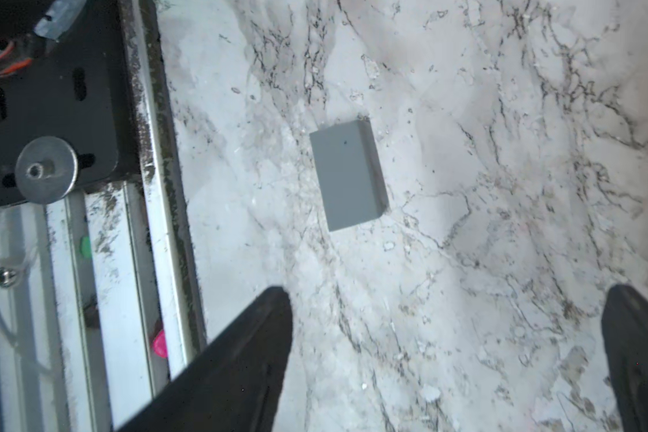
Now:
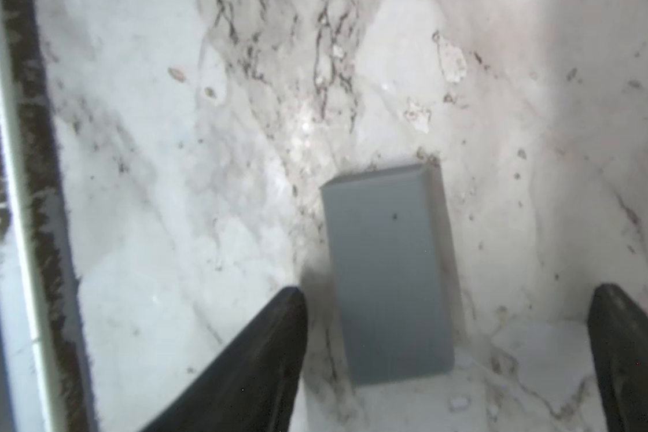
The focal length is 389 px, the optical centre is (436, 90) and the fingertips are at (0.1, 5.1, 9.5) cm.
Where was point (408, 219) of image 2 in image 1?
[352, 143]
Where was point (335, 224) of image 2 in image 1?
[317, 150]
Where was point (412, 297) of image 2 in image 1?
[356, 184]
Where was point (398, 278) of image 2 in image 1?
[349, 173]
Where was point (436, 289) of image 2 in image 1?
[368, 179]
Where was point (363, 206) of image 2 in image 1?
[329, 138]
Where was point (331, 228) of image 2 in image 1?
[315, 158]
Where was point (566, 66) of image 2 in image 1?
[428, 64]
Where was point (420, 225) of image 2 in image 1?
[358, 146]
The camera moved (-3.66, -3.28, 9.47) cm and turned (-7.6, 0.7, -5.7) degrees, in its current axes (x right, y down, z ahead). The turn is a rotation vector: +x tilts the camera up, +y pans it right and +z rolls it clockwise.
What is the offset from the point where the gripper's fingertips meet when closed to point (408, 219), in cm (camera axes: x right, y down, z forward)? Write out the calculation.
Match in image 1: (352, 143)
Lens distortion: small
Without the rotation = (352, 143) rotated by (7.6, -0.7, 5.7) degrees = (345, 82)
Parallax in y = 82 − 219 = -137 px
Pixels from centre = 82 − 90 = -8 px
Depth = (focal length × move down − pixels from centre × move ahead) ÷ parallax = (389 × (-3.28) − (-8) × 9.47) ÷ (-137) = (-1275.92 − (-75.76)) ÷ (-137) = -1200.16 ÷ (-137) = 8.8 cm
Right of the camera ≈ -0.6 cm
Down from the camera ≈ 2.7 cm
From the fingertips = (right, down, depth) − fingertips = (-0.6, 2.7, 8.8) − (0.1, 5.1, 9.5) = (-0.7, -2.4, -0.7) cm
Between the fingers? no
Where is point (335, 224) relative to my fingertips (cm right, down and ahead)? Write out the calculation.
Match in image 1: (317, 150)
Lens distortion: small
Without the rotation = (317, 150) rotated by (7.6, -0.7, 5.7) degrees = (310, 86)
Parallax in y = 86 − 224 = -138 px
Pixels from centre = 86 − 90 = -4 px
Depth = (focal length × move down − pixels from centre × move ahead) ÷ parallax = (389 × (-3.28) − (-4) × 9.47) ÷ (-138) = (-1275.92 − (-37.88)) ÷ (-138) = -1238.04 ÷ (-138) = 9.0 cm
Right of the camera ≈ -2.3 cm
Down from the camera ≈ 2.9 cm
From the fingertips = (right, down, depth) − fingertips = (-2.3, 2.9, 9.0) − (0.1, 5.1, 9.5) = (-2.4, -2.2, -0.5) cm
Between the fingers? no
